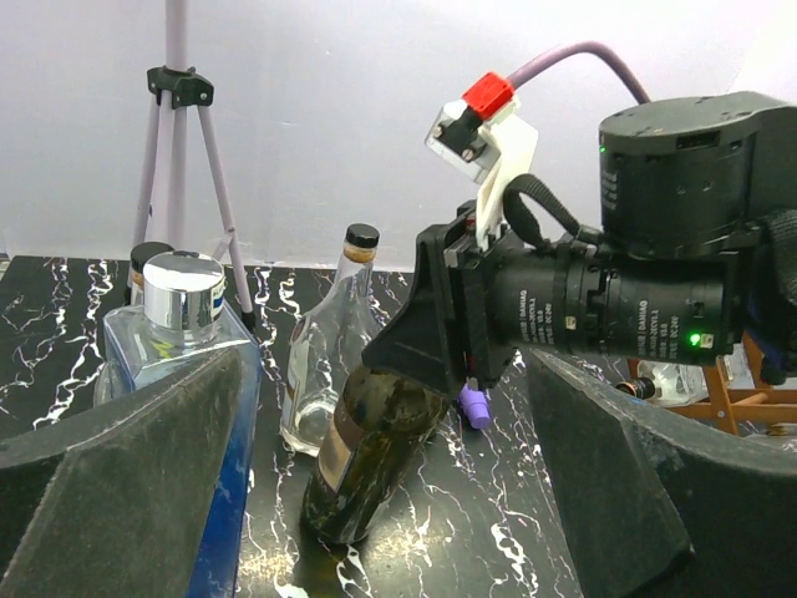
In Hebrew reading order, which of the wine bottle at pixel (386, 414) or the silver cap at pixel (183, 280) would be read first?
A) the silver cap B) the wine bottle

B)

To get the silver cap at pixel (183, 280) centred in the shot as soon as possible, should the camera turn right or left?
A) left B) right

A)

If a horizontal line swept up the image from its bottom edge, which would it touch first, the wine bottle at pixel (386, 414) or the black cap at pixel (361, 236)?
A) the wine bottle B) the black cap

A)

To get the silver cap at pixel (183, 280) sharp after focusing on the black cap at pixel (361, 236), would the focus have to move closer in?
A) yes B) no

A)

Does the black cap at pixel (361, 236) fall short of being as far from the camera as the silver cap at pixel (183, 280)?
A) no B) yes

A)

